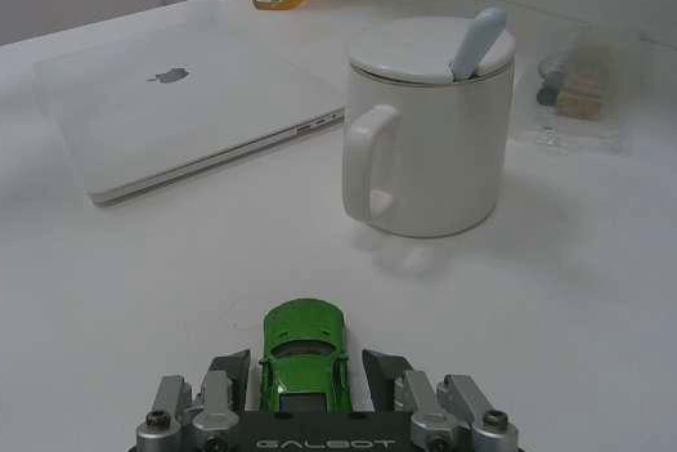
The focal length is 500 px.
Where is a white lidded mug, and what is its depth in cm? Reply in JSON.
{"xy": [430, 126], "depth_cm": 23.4}
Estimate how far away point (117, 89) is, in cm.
44.8
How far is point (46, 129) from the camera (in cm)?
42.4
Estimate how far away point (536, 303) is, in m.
0.235
